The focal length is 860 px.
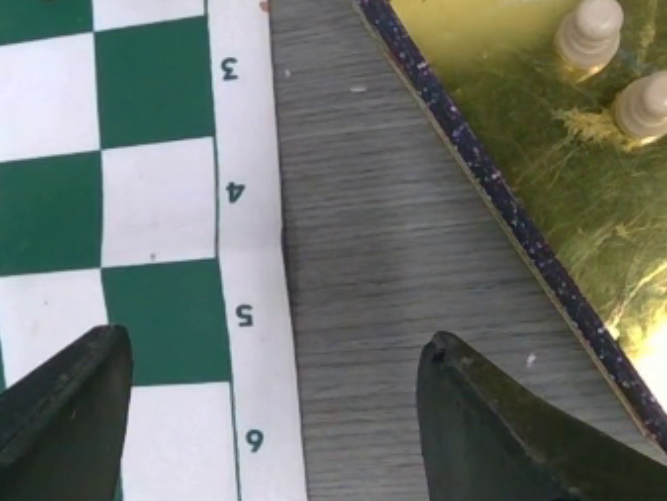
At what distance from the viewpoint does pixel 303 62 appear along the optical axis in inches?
9.90

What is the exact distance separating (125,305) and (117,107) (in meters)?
0.060

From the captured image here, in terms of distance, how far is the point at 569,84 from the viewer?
23.4cm

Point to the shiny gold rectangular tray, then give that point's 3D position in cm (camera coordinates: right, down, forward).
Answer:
(644, 266), at (8.2, 0.4, 23.1)

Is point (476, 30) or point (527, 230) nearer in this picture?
point (527, 230)

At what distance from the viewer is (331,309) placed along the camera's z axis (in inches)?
9.79

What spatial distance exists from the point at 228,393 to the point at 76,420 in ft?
0.473

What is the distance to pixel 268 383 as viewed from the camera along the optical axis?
0.250 meters

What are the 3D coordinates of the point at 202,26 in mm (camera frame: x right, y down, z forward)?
(-39, -67, 255)

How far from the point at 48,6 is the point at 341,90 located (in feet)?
0.318

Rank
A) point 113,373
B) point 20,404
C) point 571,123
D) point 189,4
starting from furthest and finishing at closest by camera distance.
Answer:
point 189,4 → point 571,123 → point 113,373 → point 20,404

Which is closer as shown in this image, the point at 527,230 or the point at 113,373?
the point at 113,373

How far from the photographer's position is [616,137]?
23.3 centimetres

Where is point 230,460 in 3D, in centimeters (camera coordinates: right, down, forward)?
(-3.1, 6.2, 25.1)

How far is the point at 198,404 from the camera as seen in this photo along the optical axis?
0.253 meters

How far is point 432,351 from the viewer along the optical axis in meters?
0.135

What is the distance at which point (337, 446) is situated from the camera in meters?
0.248
